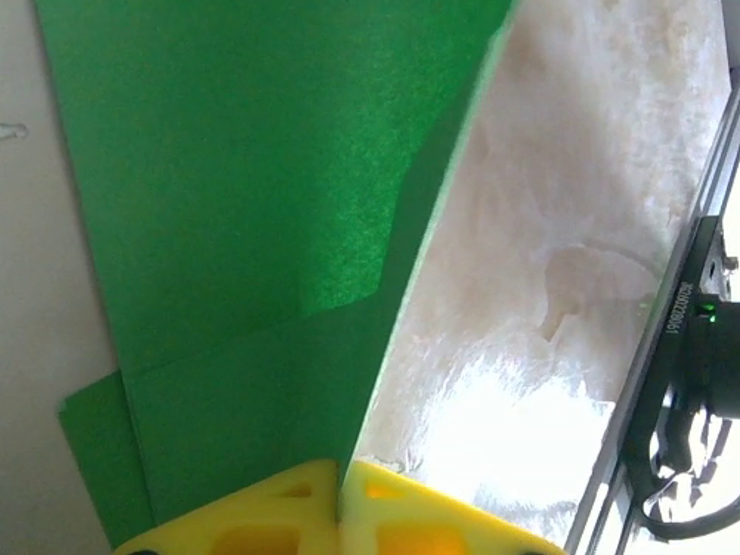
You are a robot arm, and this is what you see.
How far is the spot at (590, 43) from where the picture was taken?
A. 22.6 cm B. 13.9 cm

A.

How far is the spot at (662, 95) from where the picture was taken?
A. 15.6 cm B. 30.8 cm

B.

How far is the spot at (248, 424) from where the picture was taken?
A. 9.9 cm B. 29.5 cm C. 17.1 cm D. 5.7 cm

A.

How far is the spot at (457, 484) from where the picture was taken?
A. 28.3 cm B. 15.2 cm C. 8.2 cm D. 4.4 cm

B.

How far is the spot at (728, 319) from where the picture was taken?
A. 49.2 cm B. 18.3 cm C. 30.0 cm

C.

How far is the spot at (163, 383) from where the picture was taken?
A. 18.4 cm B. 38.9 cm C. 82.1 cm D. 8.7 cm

D.

